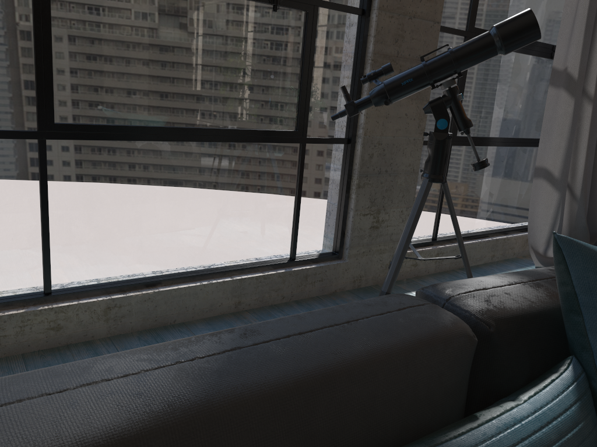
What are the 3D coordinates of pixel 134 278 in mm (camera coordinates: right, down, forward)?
(-695, 234, 2197)

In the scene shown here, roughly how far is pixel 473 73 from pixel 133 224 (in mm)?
2172

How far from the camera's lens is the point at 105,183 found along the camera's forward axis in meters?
2.02

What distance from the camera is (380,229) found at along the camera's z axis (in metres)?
2.88

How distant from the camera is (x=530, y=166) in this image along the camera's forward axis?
12.1ft

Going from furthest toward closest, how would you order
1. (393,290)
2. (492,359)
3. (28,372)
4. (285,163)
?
1. (393,290)
2. (285,163)
3. (492,359)
4. (28,372)

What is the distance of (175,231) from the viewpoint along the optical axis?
2248mm

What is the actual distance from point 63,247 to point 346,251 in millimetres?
1416

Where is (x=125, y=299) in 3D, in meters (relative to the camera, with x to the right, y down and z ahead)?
(-0.71, 0.31, 2.12)

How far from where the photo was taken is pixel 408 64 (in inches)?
105

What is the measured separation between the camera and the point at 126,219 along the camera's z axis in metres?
2.11

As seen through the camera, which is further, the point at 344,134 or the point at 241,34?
the point at 344,134

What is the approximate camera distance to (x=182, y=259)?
2300 mm

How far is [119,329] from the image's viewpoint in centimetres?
214

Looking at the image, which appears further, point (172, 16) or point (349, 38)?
point (349, 38)

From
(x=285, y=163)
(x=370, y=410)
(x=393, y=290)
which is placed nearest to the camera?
(x=370, y=410)

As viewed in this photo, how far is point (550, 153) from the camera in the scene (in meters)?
3.42

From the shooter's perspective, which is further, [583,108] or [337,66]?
[583,108]

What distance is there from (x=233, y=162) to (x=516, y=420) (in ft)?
5.72

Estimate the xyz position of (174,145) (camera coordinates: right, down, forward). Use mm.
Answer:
(-516, -323, 2144)

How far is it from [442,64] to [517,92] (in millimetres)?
1699

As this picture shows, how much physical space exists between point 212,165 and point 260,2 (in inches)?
28.5

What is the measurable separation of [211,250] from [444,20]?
1.79 m
